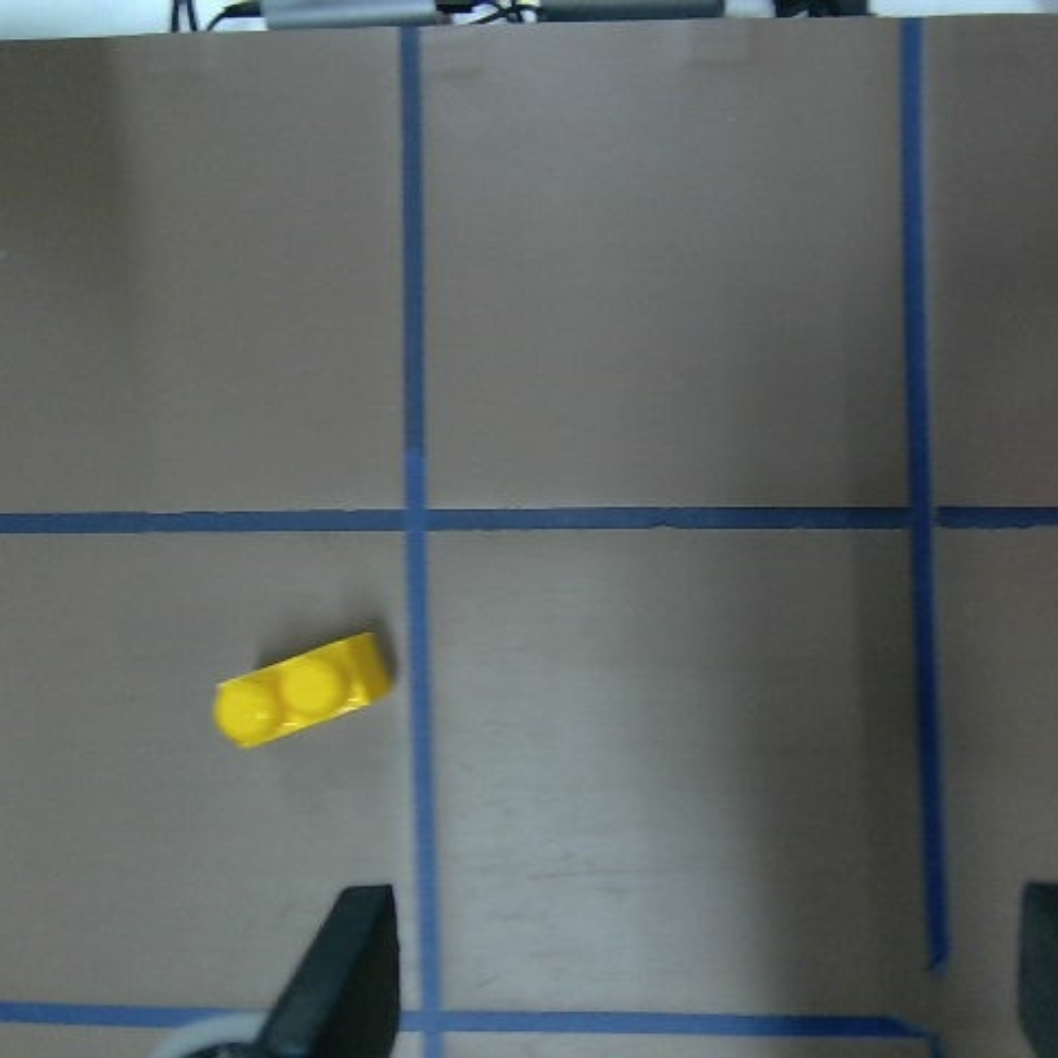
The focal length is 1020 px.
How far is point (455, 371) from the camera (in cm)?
49.5
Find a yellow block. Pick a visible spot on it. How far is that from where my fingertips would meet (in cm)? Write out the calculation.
Where the fingertips would meet: at (715, 899), depth ≈ 16.0 cm
Yellow block: at (338, 677), depth ≈ 44.5 cm
Forward = object depth - fingertip depth = 44.5 - 16.0 = 28.5 cm
Right of the fingertips ≈ -14.2 cm
Down from the fingertips ≈ 0.5 cm
Distance = √(forward² + right² + down²) = √(28.5² + (-14.2)² + 0.5²) = 31.8 cm
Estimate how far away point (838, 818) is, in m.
0.48
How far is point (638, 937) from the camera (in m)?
0.48
